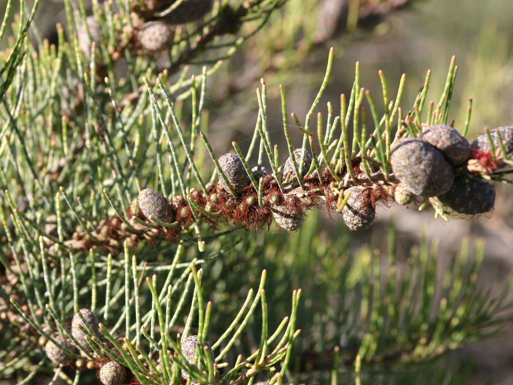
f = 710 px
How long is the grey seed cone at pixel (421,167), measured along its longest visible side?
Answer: 0.020 meters
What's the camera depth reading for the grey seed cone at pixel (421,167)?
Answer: 0.203 meters
